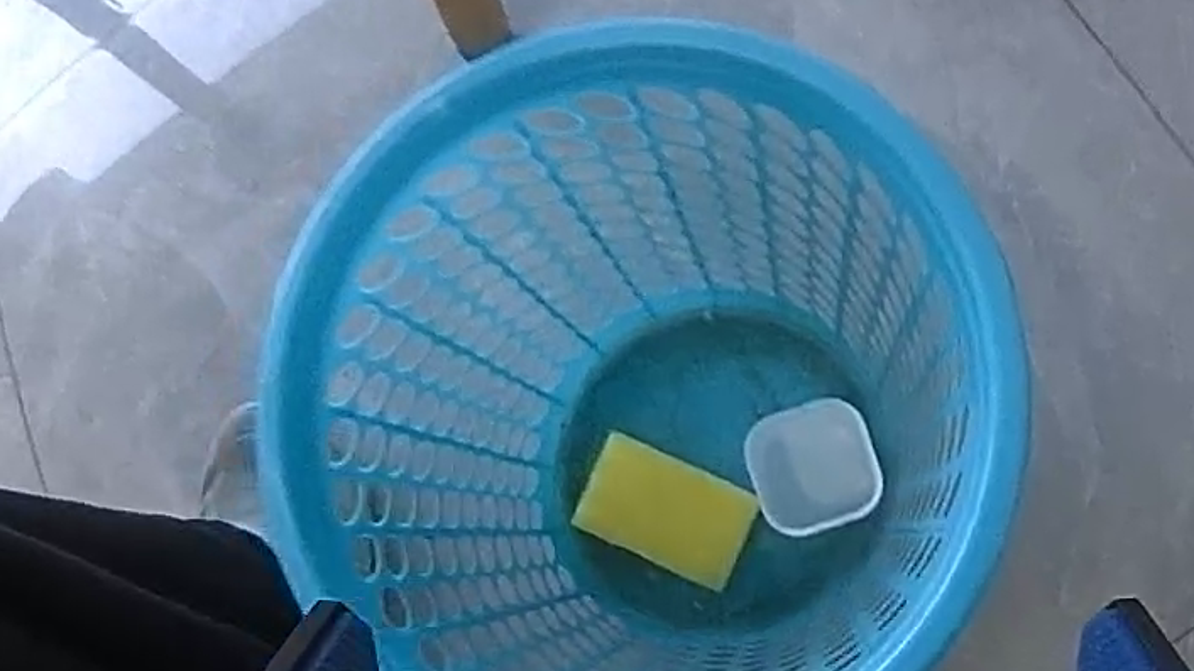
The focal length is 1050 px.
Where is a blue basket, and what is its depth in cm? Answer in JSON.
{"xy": [398, 359], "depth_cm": 42.3}
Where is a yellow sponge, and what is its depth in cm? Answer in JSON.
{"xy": [663, 511], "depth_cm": 55.3}
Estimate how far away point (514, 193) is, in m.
0.433
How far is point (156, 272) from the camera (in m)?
0.664
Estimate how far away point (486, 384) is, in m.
0.500
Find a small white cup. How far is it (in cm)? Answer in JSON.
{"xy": [816, 469], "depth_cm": 50.0}
